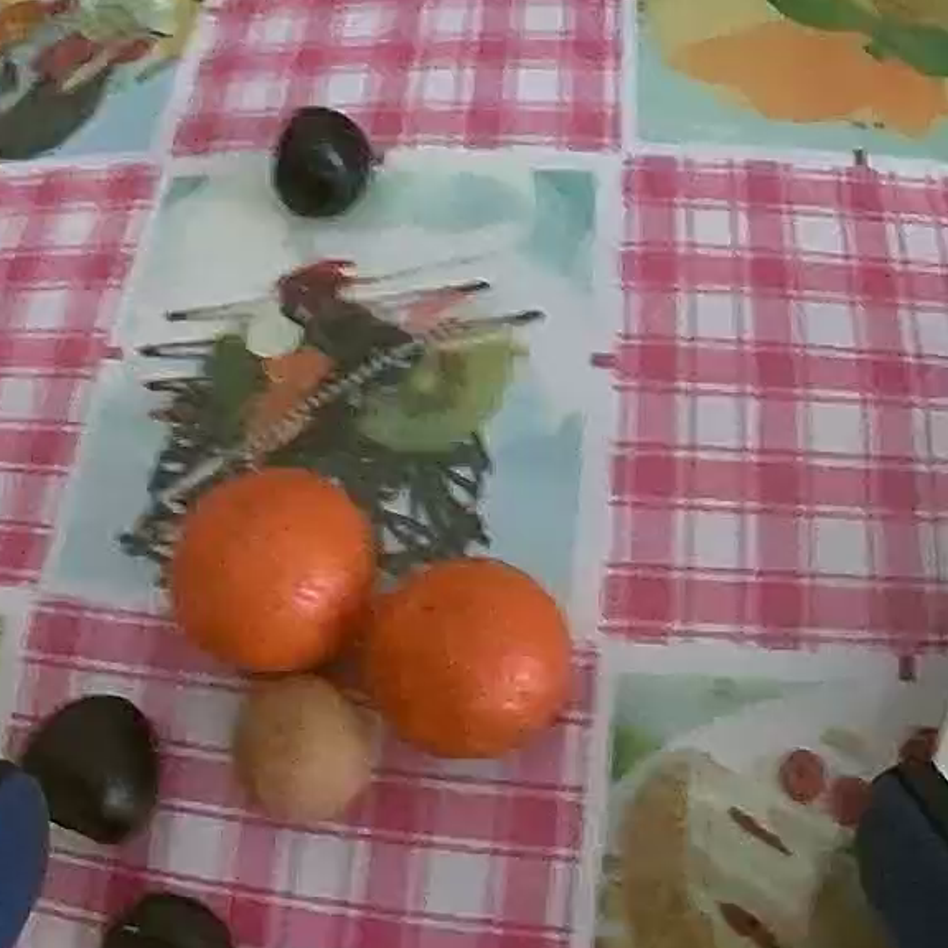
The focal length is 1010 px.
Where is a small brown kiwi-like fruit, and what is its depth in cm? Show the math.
Location: (307, 749)
Opposite edges: (306, 675), (306, 825)
Span in pixels = 825 - 675 = 150 px
Actual span: about 2.7 cm
Depth = focal length * actual span / span in pixels = 1010 * 2.7 / 150 = 18.2 cm
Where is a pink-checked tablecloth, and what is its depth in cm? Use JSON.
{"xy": [798, 345], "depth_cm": 21.3}
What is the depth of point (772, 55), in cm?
24.8
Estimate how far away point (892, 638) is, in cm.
18.4
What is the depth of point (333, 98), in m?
0.262
